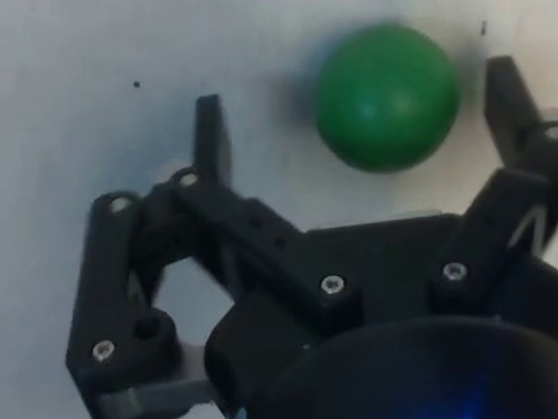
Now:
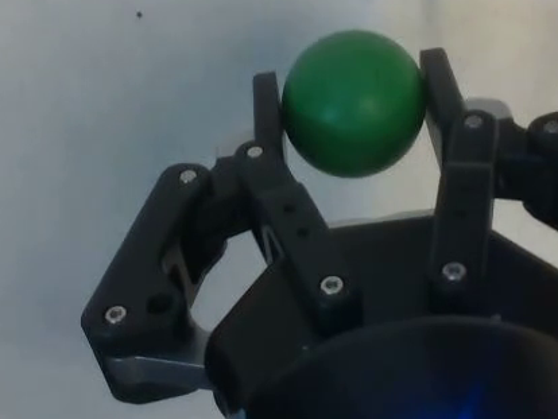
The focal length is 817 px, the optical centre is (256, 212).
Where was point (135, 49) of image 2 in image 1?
[130, 122]
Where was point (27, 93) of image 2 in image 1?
[4, 170]
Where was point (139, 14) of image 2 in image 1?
[135, 83]
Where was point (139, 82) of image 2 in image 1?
[134, 158]
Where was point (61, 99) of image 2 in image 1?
[43, 176]
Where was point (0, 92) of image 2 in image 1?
out of view
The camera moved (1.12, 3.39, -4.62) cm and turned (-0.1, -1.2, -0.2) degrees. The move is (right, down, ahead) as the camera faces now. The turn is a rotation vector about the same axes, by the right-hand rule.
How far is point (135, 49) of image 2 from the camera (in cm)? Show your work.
Match in image 1: (130, 122)
Lens distortion: small
Without the rotation = (130, 122) rotated by (0.1, 1.2, 0.2) degrees = (148, 120)
Parallax in y = 120 − 49 = 71 px
Pixels from centre = 120 − 212 = -92 px
Depth = (focal length × move down − pixels from centre × move ahead) / parallax = (817 × 3.39 − (-92) × (-4.62)) / 71 = (2769.63 − 425.04) / 71 = 2344.59 / 71 = 33.0 cm
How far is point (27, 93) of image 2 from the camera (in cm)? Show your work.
Match in image 1: (4, 170)
Lens distortion: small
Without the rotation = (4, 170) rotated by (0.1, 1.2, 0.2) degrees = (23, 168)
Parallax in y = 168 − 93 = 75 px
Pixels from centre = 168 − 212 = -44 px
Depth = (focal length × move down − pixels from centre × move ahead) / parallax = (817 × 3.39 − (-44) × (-4.62)) / 75 = (2769.63 − 203.28) / 75 = 2566.35 / 75 = 34.2 cm
